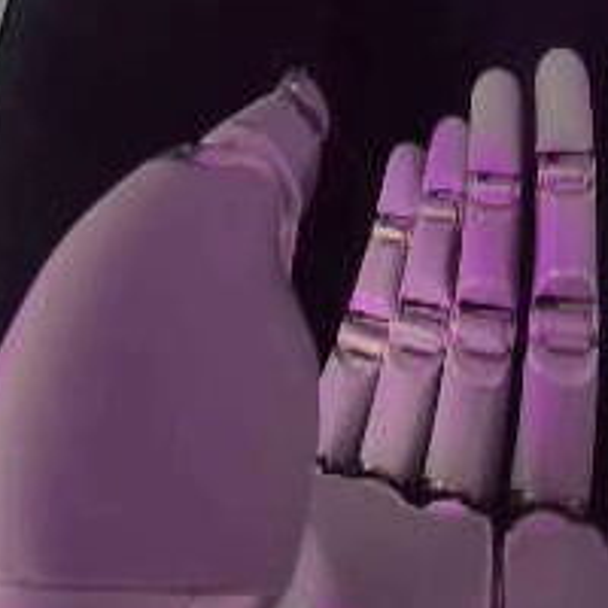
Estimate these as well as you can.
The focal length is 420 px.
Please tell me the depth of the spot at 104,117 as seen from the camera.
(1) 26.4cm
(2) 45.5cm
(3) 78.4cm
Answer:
3
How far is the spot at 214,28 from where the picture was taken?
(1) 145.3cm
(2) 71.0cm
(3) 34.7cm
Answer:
2
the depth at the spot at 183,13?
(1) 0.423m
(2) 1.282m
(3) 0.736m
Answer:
3
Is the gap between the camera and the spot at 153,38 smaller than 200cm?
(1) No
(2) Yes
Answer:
2
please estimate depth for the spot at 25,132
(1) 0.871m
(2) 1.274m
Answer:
1
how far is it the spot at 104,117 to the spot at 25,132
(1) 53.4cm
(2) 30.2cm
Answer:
2
